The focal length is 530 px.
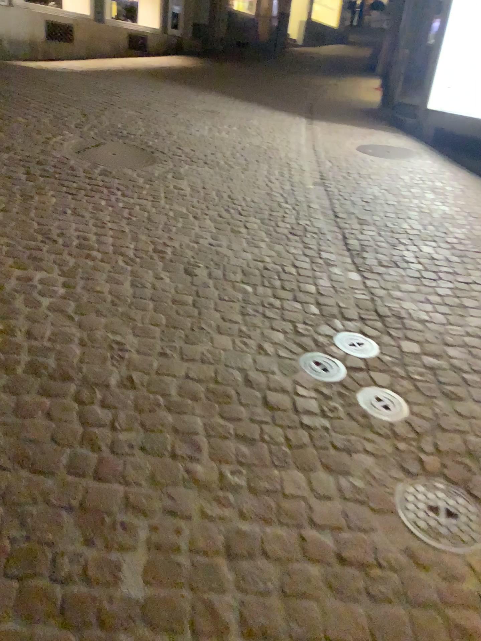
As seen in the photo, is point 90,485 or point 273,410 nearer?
point 90,485

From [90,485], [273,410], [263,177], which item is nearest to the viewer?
[90,485]

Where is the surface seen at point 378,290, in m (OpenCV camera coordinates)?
(0.77, -0.13, 2.96)

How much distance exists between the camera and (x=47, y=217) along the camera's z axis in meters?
2.99

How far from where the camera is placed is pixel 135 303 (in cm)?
239

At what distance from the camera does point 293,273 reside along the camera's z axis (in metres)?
2.99

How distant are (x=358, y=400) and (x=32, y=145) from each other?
3.30 metres

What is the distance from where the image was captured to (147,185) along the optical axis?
3777mm

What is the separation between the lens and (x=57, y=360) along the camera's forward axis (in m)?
1.95

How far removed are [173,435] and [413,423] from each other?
0.92m

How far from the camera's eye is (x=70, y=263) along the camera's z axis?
2.59m

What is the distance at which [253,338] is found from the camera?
2.33 meters

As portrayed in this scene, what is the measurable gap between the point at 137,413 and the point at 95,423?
0.48 feet

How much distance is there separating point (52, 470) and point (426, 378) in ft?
5.10

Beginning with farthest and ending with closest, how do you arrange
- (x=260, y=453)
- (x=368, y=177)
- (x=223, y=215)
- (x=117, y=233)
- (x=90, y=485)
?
(x=368, y=177), (x=223, y=215), (x=117, y=233), (x=260, y=453), (x=90, y=485)

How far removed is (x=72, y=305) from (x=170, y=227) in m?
1.09

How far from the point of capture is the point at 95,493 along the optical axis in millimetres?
1496

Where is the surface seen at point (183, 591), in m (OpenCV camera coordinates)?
(-0.14, 0.67, 1.29)

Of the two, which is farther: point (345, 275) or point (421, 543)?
point (345, 275)

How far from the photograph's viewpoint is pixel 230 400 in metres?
1.95

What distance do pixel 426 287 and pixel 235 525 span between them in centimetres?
206

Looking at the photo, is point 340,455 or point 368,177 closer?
point 340,455

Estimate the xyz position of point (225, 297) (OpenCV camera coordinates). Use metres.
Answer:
(-0.07, -0.08, 2.59)
